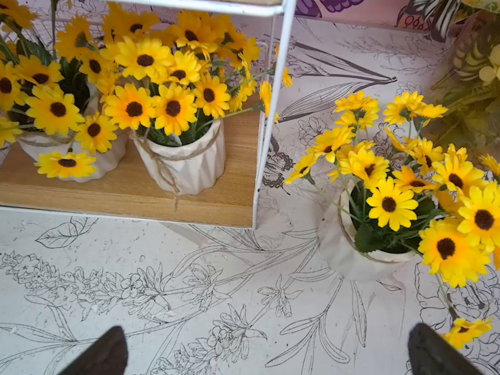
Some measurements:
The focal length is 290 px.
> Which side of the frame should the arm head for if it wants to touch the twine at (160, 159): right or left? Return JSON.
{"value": "left"}
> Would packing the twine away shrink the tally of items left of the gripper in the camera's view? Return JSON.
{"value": "yes"}
